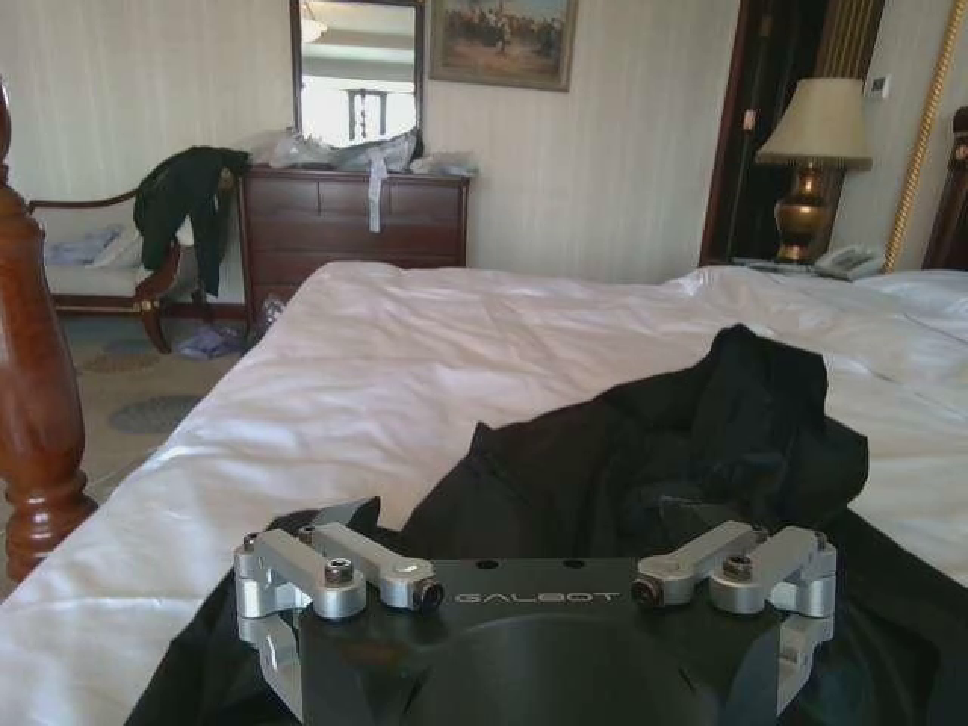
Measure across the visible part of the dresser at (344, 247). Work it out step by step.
Actual span ~ 114.3 cm
Opposite edges: (242, 243), (464, 253)
Span in the image = sqrt((464 - 242)**2 + (253 - 243)**2) = 222 px
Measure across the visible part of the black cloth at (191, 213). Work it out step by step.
Actual span ~ 39.5 cm
Opposite edges: (136, 200), (224, 222)
Span in the image = sqrt((224 - 136)**2 + (222 - 200)**2) = 91 px
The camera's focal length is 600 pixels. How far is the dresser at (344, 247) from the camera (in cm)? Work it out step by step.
Distance = focal length * actual span / span in the image = 600 * 114.3 / 222 = 308.9 cm
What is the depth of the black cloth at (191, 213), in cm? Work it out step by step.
Distance = focal length * actual span / span in the image = 600 * 39.5 / 91 = 260.4 cm
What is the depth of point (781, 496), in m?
0.485
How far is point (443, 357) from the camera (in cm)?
91.2
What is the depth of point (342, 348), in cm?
93.6
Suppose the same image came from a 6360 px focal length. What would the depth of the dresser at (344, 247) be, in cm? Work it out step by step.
Distance = focal length * actual span / span in the image = 6360 * 114.3 / 222 = 3274.5 cm
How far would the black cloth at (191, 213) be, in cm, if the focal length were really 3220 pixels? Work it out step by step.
Distance = focal length * actual span / span in the image = 3220 * 39.5 / 91 = 1397.7 cm
